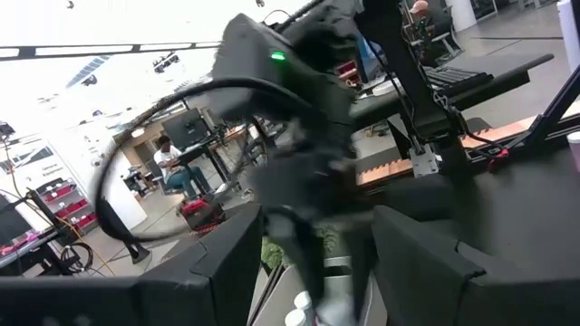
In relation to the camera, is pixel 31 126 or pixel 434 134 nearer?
pixel 434 134

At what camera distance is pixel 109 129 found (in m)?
4.47

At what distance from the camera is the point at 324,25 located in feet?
0.84

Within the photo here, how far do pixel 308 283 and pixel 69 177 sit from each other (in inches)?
189.76

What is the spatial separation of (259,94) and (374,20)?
0.36 m

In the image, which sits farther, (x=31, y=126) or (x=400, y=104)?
(x=31, y=126)

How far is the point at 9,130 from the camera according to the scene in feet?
11.99

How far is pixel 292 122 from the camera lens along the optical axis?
0.761 ft

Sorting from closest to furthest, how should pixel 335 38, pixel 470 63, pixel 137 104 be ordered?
pixel 335 38 < pixel 470 63 < pixel 137 104

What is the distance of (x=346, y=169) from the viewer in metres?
0.23

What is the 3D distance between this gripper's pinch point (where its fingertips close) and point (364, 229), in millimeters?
116

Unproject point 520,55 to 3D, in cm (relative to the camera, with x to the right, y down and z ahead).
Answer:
(71.2, -34.4, 90.6)

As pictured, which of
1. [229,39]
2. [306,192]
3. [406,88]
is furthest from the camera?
[406,88]

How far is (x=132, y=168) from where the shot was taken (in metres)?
4.74

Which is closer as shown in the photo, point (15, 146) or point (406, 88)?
point (406, 88)

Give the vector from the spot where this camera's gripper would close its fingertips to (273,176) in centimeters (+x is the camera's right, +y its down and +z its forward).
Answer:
(-2.3, -1.2, 9.3)

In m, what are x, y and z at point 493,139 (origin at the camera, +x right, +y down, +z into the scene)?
(0.434, -0.056, 0.629)

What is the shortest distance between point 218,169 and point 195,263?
4.26 m

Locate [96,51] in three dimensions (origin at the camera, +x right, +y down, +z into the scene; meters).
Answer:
(-2.752, -1.609, 4.074)

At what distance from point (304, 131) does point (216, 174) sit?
413.1 cm

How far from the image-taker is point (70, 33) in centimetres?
386.2

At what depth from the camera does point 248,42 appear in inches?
8.28

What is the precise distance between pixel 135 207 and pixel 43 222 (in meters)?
2.07

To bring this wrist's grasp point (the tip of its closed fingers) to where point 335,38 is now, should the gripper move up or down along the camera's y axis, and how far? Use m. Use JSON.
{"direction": "up", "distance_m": 0.128}

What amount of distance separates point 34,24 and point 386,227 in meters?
5.16

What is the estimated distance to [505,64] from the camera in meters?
0.90

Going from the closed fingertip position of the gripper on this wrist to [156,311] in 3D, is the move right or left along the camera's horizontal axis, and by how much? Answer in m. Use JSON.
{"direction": "left", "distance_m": 0.028}
